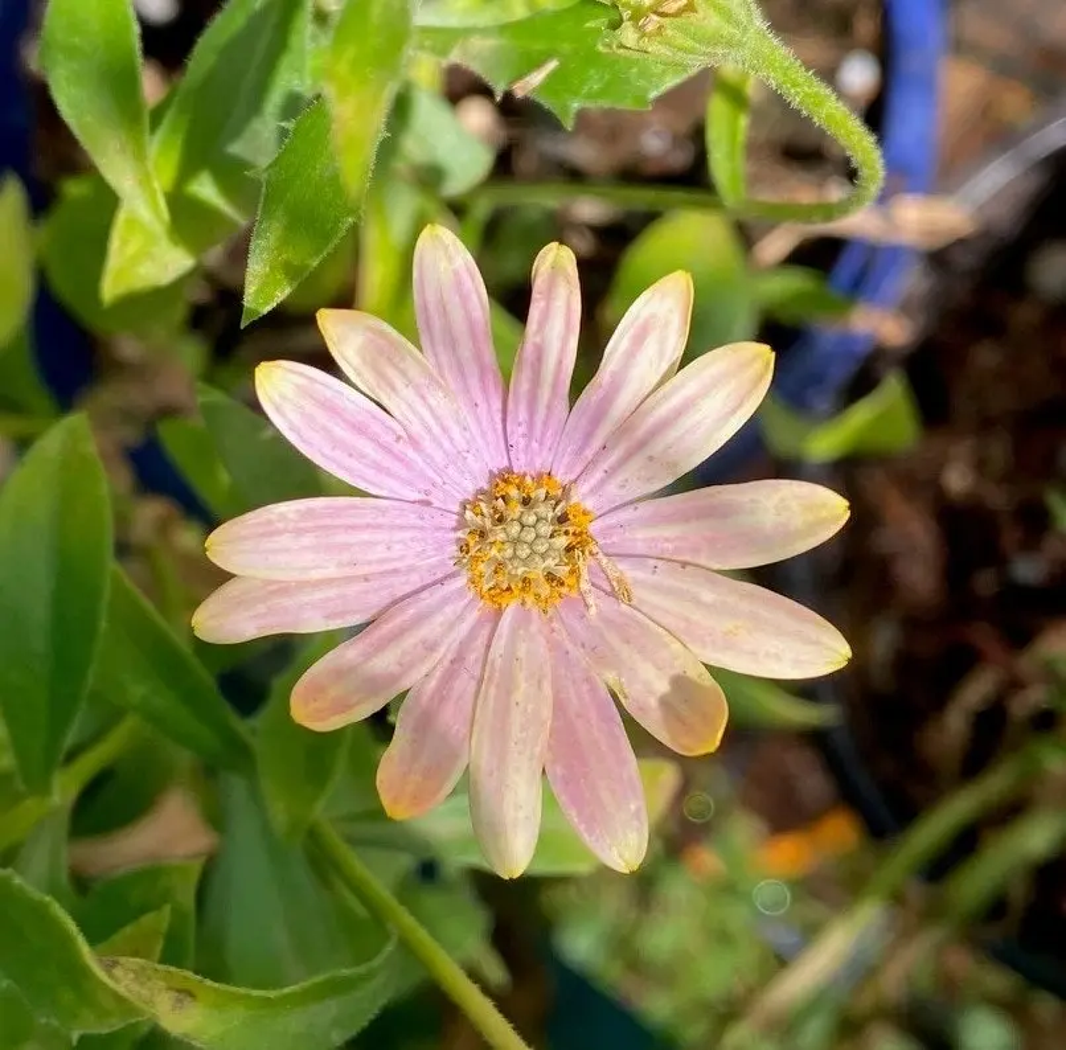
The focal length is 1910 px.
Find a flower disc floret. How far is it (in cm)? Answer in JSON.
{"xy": [525, 541], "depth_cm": 19.5}
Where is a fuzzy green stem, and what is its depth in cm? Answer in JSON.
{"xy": [593, 191], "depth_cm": 22.8}
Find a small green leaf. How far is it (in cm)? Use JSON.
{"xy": [296, 214], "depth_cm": 17.0}
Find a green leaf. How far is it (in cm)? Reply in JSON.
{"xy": [552, 836], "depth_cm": 22.1}
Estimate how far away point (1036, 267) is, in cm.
30.5
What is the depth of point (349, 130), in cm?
15.2
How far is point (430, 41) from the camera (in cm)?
19.2
